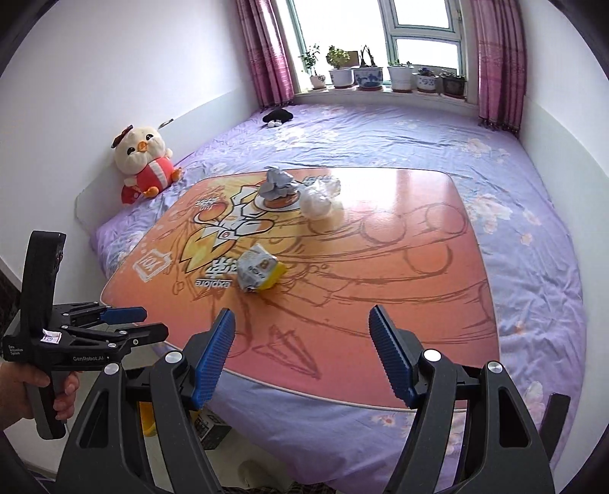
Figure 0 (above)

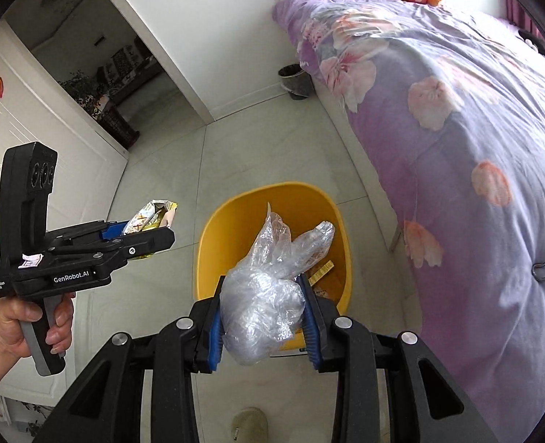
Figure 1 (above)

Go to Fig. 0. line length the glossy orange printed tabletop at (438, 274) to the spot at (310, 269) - 5.5 inches
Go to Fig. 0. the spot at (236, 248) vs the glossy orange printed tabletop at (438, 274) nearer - the glossy orange printed tabletop at (438, 274)
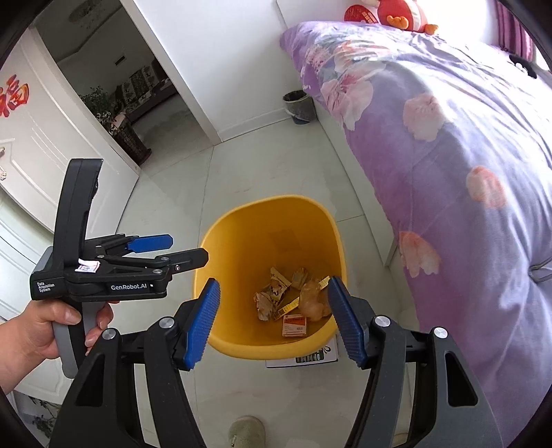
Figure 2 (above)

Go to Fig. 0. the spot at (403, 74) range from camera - 46.9 inches
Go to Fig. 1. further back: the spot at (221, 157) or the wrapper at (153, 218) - the spot at (221, 157)
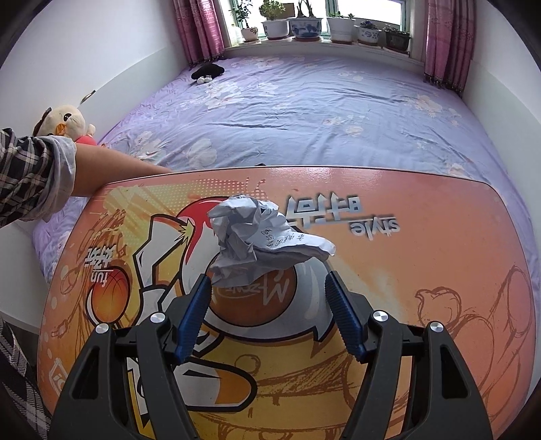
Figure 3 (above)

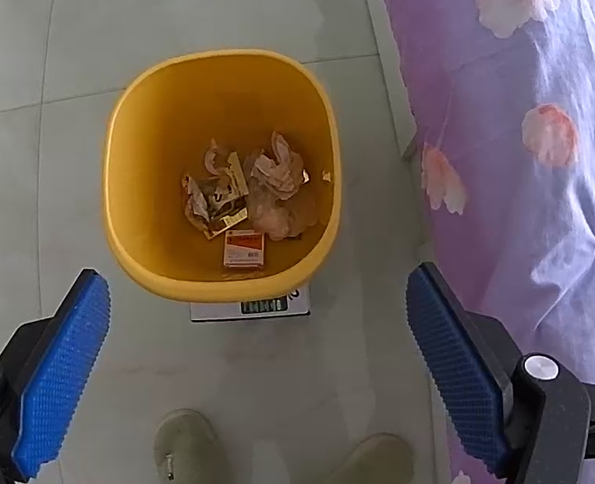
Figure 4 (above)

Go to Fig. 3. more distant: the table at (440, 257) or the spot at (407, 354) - the table at (440, 257)
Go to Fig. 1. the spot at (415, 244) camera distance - 8.4 inches
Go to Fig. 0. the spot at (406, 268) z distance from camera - 9.2 inches
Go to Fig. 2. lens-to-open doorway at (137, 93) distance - 123.3 inches
